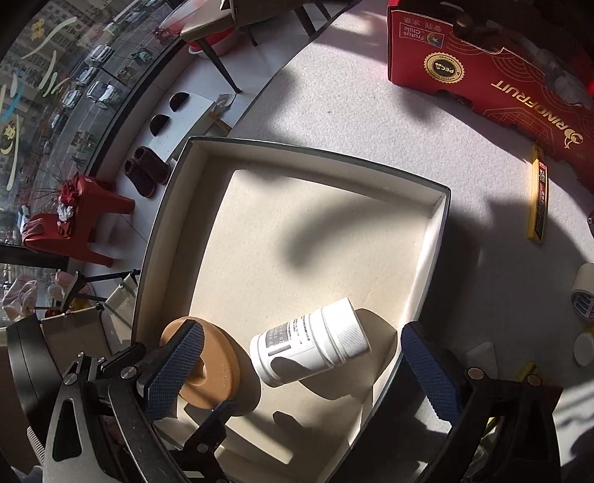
The depth at the point at [332, 416] is 15 centimetres.
The estimated distance from the point at [212, 448] to the point at [333, 287] is 14 centimetres.
The estimated distance from the point at [413, 288] to the point at [332, 416] is 12 centimetres.
The point at [212, 448] is at a depth of 10 centimetres.
In this image, the depth of the point at [413, 288] is roughly 15 centimetres.
The photo places the point at [472, 247] at a depth of 15 centimetres.
From the camera's viewpoint, the farther of the point at [333, 287] and the point at [103, 269] is the point at [103, 269].
